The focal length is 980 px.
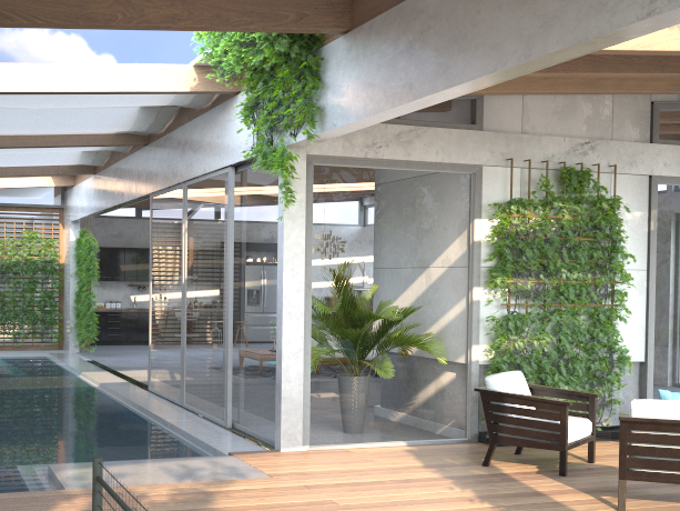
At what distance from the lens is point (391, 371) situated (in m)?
9.20

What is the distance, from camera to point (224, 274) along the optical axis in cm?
1034

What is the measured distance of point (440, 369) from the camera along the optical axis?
9.41 meters

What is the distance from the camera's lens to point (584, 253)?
9865 millimetres

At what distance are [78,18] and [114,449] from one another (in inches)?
165

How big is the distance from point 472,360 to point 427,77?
12.6ft

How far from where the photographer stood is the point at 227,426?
33.2 ft

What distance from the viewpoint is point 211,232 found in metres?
10.8

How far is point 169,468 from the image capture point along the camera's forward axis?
307 inches

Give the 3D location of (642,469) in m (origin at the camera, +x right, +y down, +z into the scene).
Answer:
(2.04, 1.45, 6.76)

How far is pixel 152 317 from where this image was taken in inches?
525

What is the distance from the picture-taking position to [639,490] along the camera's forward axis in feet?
24.4

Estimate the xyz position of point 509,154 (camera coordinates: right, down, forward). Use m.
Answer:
(1.62, -0.96, 9.69)

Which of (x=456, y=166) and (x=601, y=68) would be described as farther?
(x=456, y=166)

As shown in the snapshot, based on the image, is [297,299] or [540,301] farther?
[540,301]

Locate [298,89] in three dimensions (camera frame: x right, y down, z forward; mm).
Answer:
(-332, -1318, 7915)

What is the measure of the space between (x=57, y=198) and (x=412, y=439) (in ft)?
45.6

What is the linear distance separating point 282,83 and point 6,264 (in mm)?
13805

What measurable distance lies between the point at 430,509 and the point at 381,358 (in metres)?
2.67

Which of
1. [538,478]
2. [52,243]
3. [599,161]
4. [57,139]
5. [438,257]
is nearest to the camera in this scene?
[538,478]

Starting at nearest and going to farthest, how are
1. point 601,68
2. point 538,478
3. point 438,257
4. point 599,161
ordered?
point 538,478 < point 601,68 < point 438,257 < point 599,161

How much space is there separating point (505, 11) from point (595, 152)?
4.78m

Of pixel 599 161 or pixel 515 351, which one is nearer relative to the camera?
pixel 515 351
